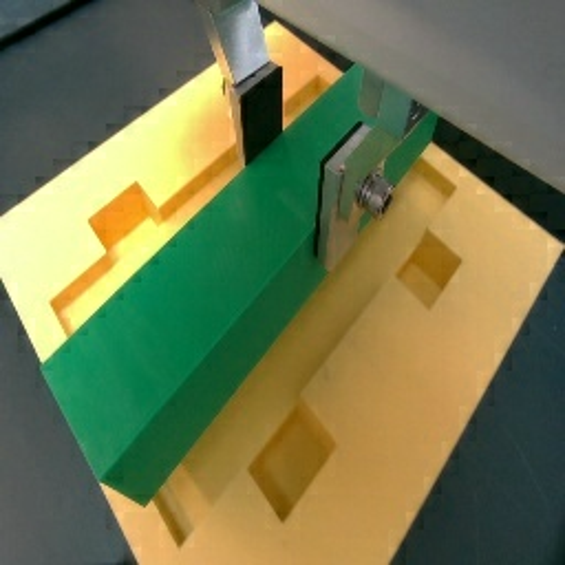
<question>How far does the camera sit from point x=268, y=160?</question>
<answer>5.6 inches.</answer>
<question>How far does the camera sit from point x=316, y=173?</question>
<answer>5.5 inches.</answer>
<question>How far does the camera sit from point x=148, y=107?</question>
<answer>12.3 inches.</answer>
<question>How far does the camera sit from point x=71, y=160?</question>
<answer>11.2 inches.</answer>
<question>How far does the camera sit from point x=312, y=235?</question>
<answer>5.0 inches.</answer>
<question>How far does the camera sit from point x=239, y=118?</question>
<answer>5.2 inches.</answer>
